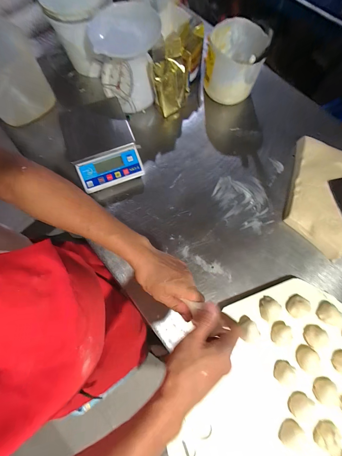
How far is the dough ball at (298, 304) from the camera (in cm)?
47.6
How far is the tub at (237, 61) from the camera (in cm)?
62.5
